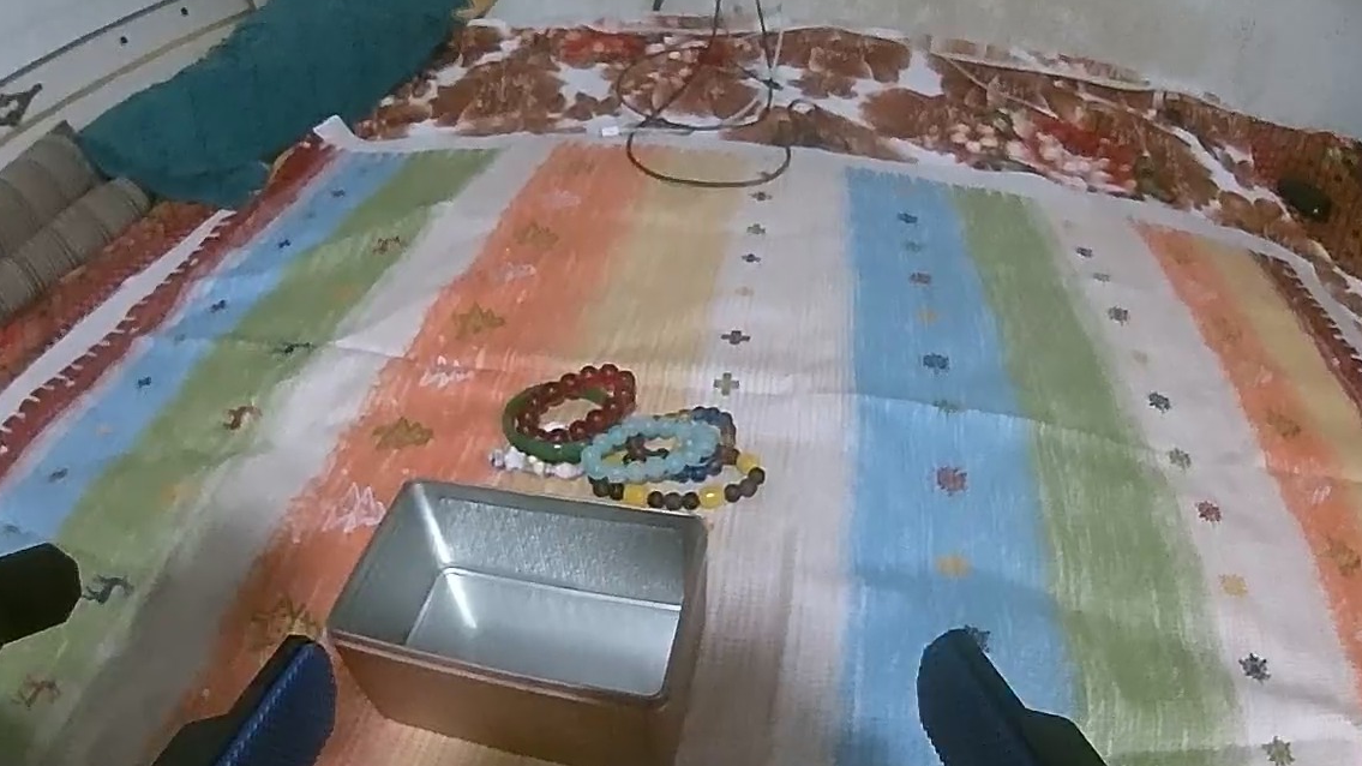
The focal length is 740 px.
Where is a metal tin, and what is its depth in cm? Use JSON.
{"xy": [537, 627], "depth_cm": 33.8}
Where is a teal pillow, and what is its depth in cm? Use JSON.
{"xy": [337, 36], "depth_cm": 87.2}
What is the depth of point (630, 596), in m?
0.34
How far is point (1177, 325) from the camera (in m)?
0.52
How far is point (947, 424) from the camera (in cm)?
43.3
